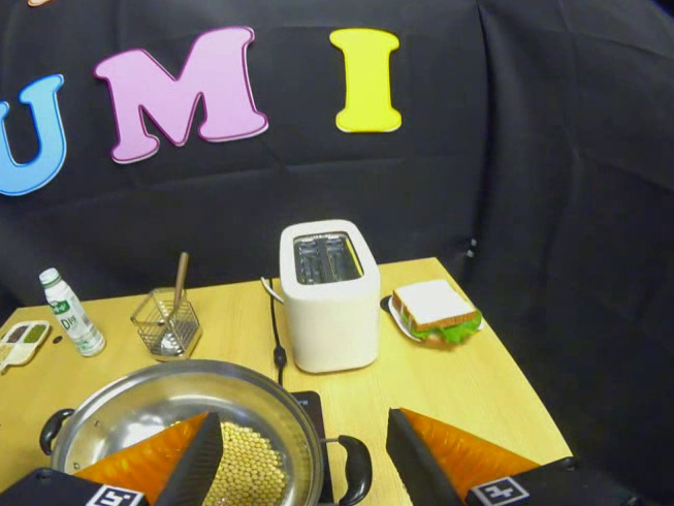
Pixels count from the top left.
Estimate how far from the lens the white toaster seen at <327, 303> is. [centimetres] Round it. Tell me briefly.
Roughly 40 centimetres.
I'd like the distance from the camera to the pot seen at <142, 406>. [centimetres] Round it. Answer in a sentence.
I'd estimate 29 centimetres.
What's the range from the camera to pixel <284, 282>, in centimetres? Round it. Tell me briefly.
Roughly 42 centimetres.
